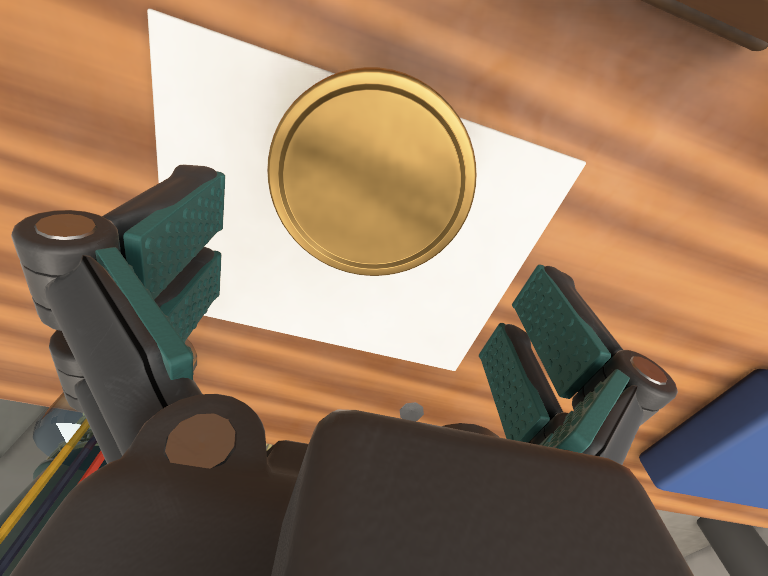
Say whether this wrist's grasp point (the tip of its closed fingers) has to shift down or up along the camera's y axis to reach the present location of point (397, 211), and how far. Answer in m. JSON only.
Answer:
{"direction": "up", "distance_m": 0.033}

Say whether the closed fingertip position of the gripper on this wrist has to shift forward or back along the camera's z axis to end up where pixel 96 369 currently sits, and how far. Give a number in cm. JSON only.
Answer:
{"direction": "back", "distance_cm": 8.0}

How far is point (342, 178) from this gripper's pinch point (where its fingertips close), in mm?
53

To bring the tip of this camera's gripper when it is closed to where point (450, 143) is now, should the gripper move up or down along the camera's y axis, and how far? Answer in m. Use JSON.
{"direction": "up", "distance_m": 0.058}

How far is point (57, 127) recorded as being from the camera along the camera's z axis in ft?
0.758

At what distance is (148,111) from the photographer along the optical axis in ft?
0.738

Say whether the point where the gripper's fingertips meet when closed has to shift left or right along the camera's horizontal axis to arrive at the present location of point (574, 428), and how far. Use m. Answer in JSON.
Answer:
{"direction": "right", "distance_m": 0.042}

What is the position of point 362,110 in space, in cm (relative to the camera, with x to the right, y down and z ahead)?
(-0.9, -7.2, 14.3)

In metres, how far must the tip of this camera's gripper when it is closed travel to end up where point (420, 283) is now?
0.165

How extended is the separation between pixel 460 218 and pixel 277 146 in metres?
0.088

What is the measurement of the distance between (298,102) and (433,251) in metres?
0.089

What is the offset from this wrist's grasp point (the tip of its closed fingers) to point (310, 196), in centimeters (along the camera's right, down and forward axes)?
(-3.0, -3.9, 2.8)

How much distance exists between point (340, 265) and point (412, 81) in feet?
0.294

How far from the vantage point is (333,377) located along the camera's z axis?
0.372m

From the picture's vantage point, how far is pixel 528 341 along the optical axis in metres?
0.142

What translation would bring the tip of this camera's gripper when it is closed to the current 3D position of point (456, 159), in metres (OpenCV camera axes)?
(0.036, -0.053, 0.018)

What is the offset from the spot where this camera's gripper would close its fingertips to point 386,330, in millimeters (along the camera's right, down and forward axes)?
(6, 43, 193)

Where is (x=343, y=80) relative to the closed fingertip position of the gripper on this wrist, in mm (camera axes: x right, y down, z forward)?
(-12, -76, -1)

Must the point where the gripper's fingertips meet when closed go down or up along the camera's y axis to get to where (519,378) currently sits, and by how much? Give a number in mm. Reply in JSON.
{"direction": "down", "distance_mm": 36}

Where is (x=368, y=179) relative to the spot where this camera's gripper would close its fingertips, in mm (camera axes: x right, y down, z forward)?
(-3, -45, 23)
